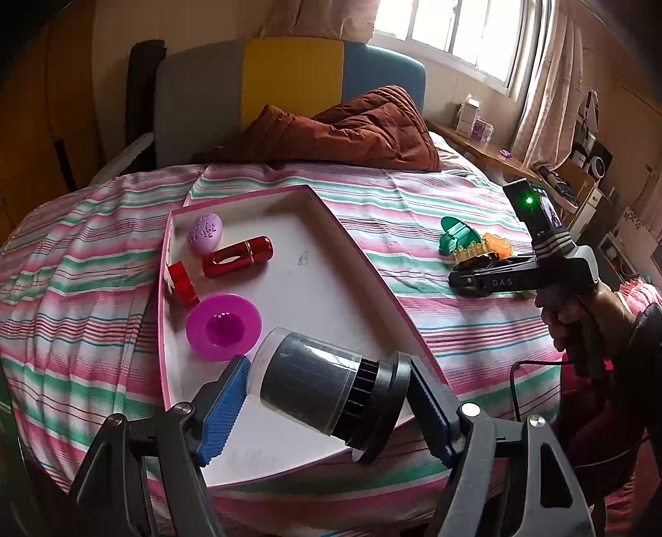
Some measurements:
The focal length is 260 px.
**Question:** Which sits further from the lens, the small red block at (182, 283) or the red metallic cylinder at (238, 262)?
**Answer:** the red metallic cylinder

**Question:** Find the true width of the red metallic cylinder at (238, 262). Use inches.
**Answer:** 1.0 inches

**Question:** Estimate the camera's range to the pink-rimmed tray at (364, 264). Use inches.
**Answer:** 9.0 inches

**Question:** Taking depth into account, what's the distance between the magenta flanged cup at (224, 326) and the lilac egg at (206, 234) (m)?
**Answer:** 0.111 metres

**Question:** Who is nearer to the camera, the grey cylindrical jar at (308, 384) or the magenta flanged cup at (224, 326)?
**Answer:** the grey cylindrical jar

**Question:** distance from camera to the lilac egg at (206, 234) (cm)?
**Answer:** 23.1 centimetres

